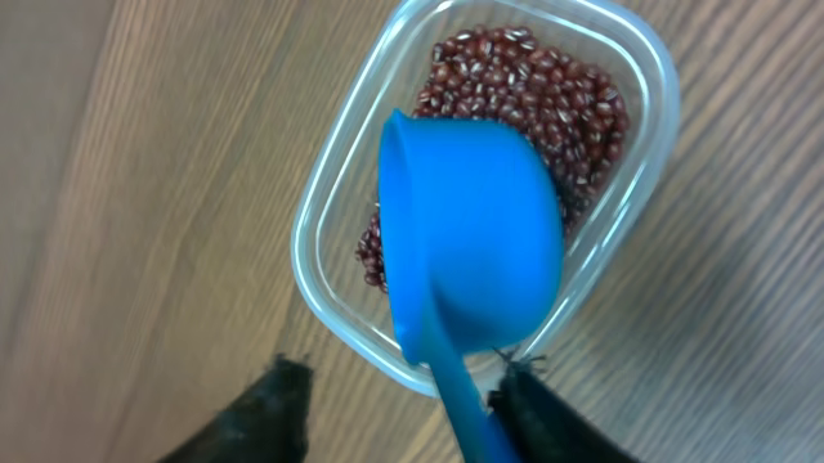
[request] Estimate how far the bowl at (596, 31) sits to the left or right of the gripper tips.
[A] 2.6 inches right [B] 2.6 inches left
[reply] [A]
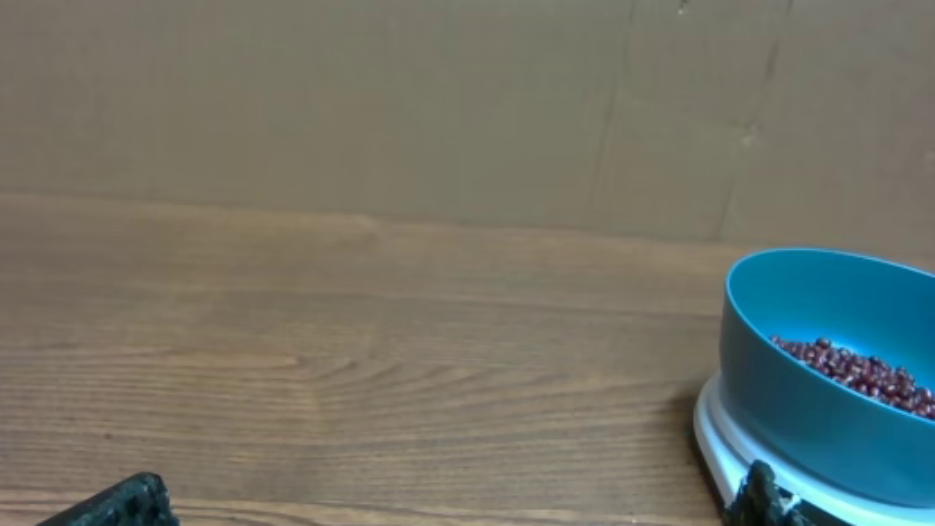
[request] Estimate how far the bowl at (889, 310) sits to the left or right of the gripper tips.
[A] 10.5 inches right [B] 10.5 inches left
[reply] [A]
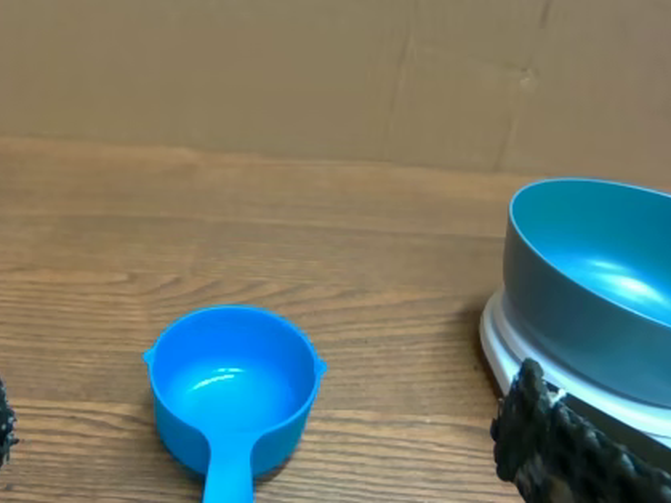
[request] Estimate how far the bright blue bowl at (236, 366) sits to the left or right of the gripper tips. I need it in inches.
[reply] 0.6 inches left.
